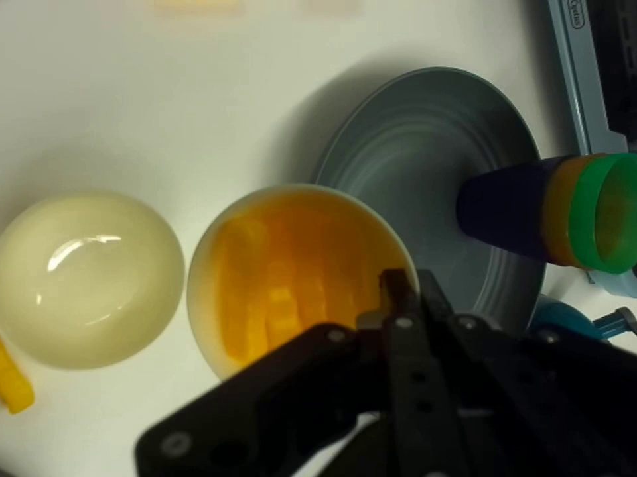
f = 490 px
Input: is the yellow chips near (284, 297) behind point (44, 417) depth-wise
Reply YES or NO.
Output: NO.
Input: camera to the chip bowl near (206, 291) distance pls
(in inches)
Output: 6.8 inches.
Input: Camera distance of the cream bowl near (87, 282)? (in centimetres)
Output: 23.6 centimetres.
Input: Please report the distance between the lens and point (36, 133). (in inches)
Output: 9.1 inches.
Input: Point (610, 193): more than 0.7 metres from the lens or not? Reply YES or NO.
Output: NO.
